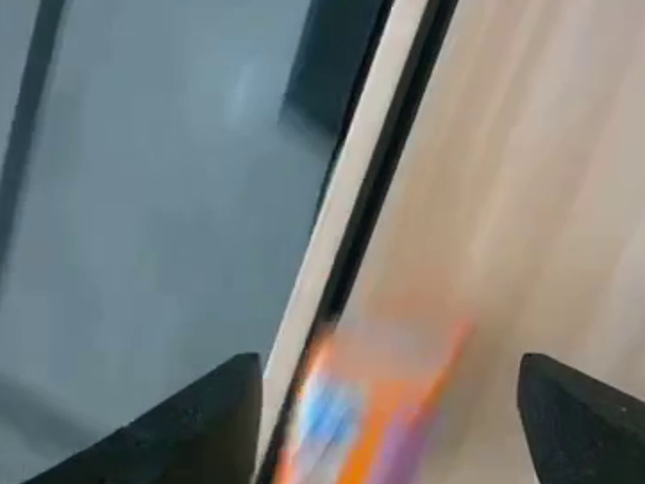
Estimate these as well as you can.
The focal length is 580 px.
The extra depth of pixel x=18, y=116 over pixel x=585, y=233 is 1.16 meters.
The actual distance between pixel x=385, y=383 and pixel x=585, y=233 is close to 0.12 meters.
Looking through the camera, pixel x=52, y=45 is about 1.38 meters away.
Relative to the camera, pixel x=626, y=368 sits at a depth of 0.25 meters.
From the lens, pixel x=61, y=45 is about 1.37 meters away.
